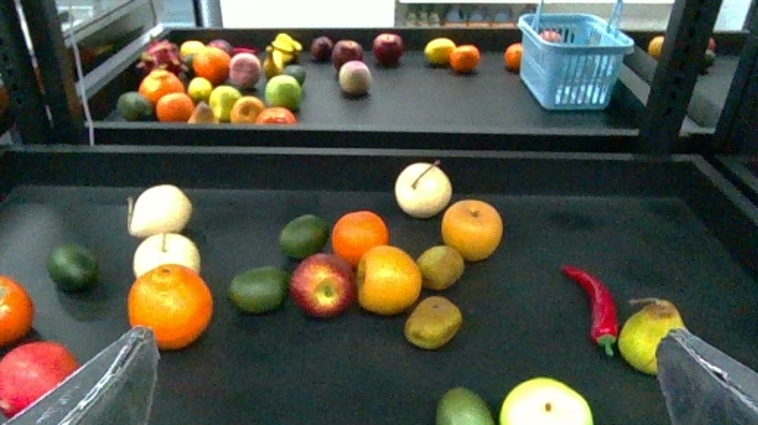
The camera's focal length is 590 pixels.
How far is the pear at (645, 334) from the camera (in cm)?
68.0
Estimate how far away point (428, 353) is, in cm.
70.2
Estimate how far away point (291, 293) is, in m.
0.749
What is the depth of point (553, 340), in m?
0.720
